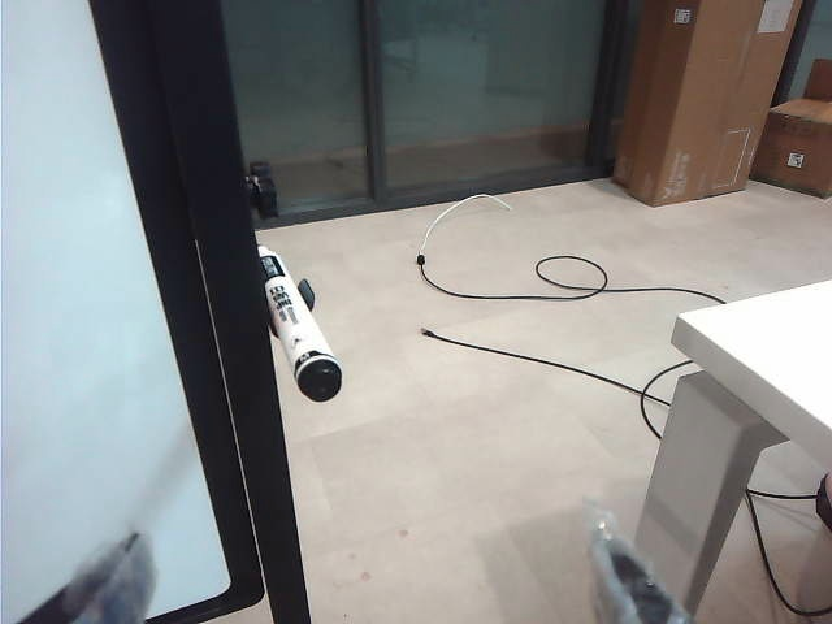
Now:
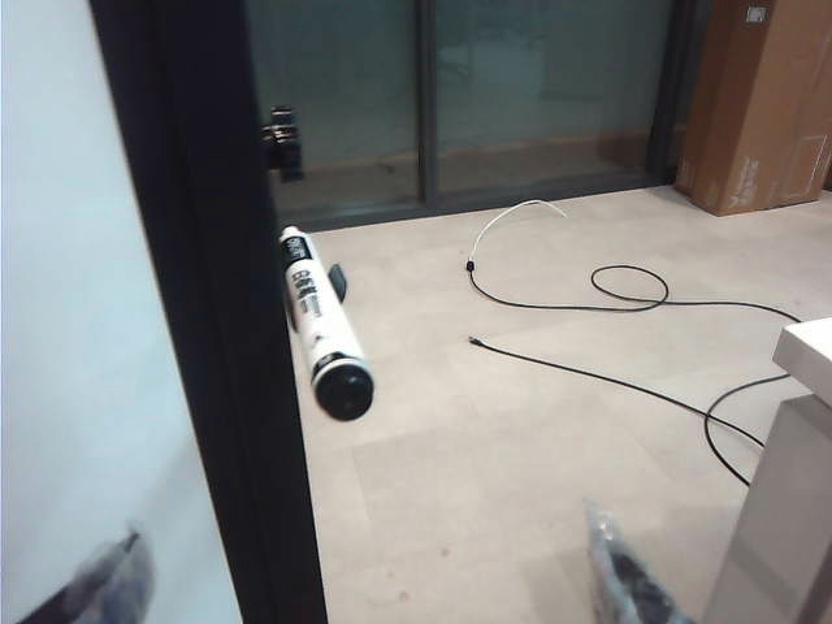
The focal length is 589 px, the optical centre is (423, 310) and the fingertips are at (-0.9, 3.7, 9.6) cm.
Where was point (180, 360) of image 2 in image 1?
[179, 362]
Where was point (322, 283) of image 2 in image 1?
[294, 295]
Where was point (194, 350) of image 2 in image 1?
[191, 353]
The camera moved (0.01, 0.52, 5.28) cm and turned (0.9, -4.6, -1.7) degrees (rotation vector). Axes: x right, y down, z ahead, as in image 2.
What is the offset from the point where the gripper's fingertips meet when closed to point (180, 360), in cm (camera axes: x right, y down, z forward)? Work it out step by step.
Same point in image 1: (179, 362)
Lens distortion: small
Corrected for the turn = (179, 362) rotated by (-0.9, 4.6, 1.7) degrees = (231, 363)
Shift in x = 231 - 180 = 51 px
Pixels from centre = 231 - 423 = -192 px
Depth = (focal length * move right - pixels from centre * move ahead) / shift = (589 * 0.01 - (-192) * 5.28) / 51 = (5.89 - (-1013.76)) / 51 = 1019.65 / 51 = 20.0 cm
Right of the camera = (x - centre x) * depth / focal length = (180 - 423) * 20.0 / 589 = -8.3 cm
Down from the camera = (y - centre y) * depth / focal length = (360 - 310) * 20.0 / 589 = 1.7 cm
Offset = (right, down, depth) - fingertips = (-8.3, 1.7, 20.0) - (-0.9, 3.7, 9.6) = (-7.4, -2.0, 10.4) cm
Is that point where the fingertips would close? no
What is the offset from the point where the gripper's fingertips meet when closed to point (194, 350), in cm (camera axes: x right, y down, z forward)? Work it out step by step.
Same point in image 1: (191, 353)
Lens distortion: small
Corrected for the turn = (191, 353) rotated by (-0.9, 4.6, 1.7) degrees = (243, 355)
Shift in x = 243 - 194 = 49 px
Pixels from centre = 243 - 423 = -180 px
Depth = (focal length * move right - pixels from centre * move ahead) / shift = (589 * 0.01 - (-180) * 5.28) / 49 = (5.89 - (-950.4)) / 49 = 956.29 / 49 = 19.5 cm
Right of the camera = (x - centre x) * depth / focal length = (194 - 423) * 19.5 / 589 = -7.6 cm
Down from the camera = (y - centre y) * depth / focal length = (350 - 310) * 19.5 / 589 = 1.3 cm
Offset = (right, down, depth) - fingertips = (-7.6, 1.3, 19.5) - (-0.9, 3.7, 9.6) = (-6.7, -2.4, 9.9) cm
Is that point where the fingertips would close? no
